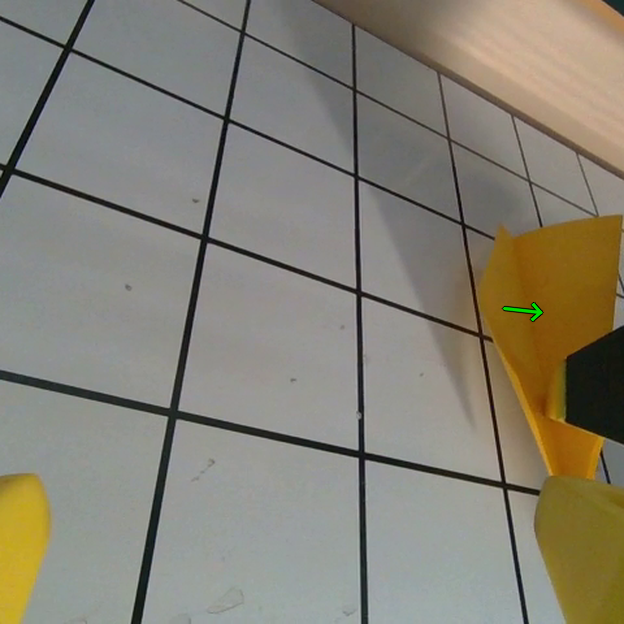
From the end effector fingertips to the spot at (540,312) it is 297mm.
